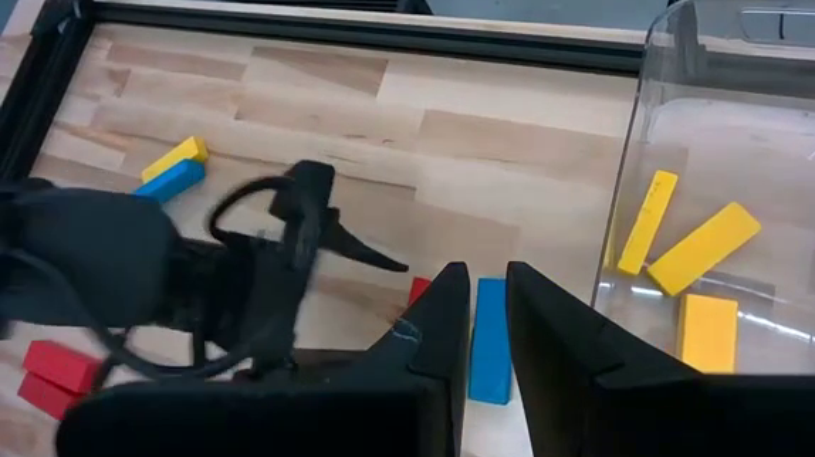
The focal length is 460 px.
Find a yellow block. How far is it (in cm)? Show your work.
Pixel: (727, 230)
Endpoints: (658, 282), (749, 214)
Size in pixels = √((749 − 658)² + (282 − 214)²) = 114 px
Physical size ≈ 7.6 cm
Distance = focal length × physical size / size in pixels = 460 × 7.6 / 114 = 30.7 cm
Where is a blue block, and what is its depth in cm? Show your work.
Pixel: (490, 351)
Endpoints: (489, 278), (489, 402)
Size in pixels = 402 − 278 = 124 px
Physical size ≈ 8.9 cm
Distance = focal length × physical size / size in pixels = 460 × 8.9 / 124 = 33.0 cm
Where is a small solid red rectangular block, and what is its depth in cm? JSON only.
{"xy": [58, 364], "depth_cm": 46.5}
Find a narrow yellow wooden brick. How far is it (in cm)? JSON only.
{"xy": [190, 151], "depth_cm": 47.9}
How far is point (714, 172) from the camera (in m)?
0.339
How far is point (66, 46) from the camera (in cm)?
58.9
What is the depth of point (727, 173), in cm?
33.6
